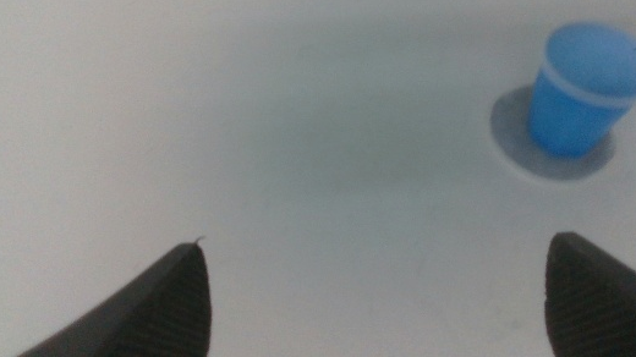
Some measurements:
1. How far to the side of the end effector does the cup @ (585, 88) lie?
right: 135 millimeters
2. Does the TCP fall short of the cup @ (585, 88) after 100 millimeters along its heading? Answer yes or no.
yes
